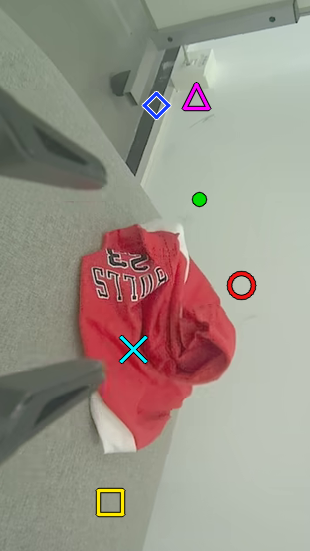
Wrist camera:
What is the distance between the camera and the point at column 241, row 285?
About 0.794 m

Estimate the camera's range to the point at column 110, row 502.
About 0.391 m

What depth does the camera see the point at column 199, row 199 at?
About 0.901 m

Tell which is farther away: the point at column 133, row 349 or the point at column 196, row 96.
The point at column 196, row 96

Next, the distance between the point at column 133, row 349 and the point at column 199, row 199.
About 0.612 m

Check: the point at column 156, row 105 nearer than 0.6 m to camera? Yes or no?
No

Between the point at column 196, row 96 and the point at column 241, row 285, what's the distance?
About 0.513 m

